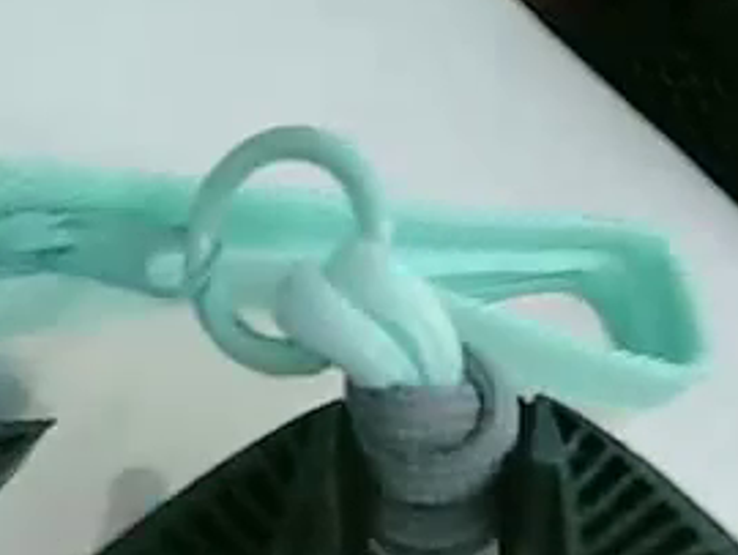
Behind pixel 113,438, at a greater camera distance, sits pixel 599,206, by 11.4 centimetres.
Measured from the camera, pixel 282,507 is 11.4 centimetres away.
The range from the camera to pixel 556,447 is 12.7 centimetres.
The depth of pixel 113,258 is 14.8 centimetres.
Out of pixel 159,146 and pixel 386,468, closest to the camera is pixel 386,468.
The Euclidean distance from pixel 282,507 to pixel 113,438 measures 26.6 centimetres.
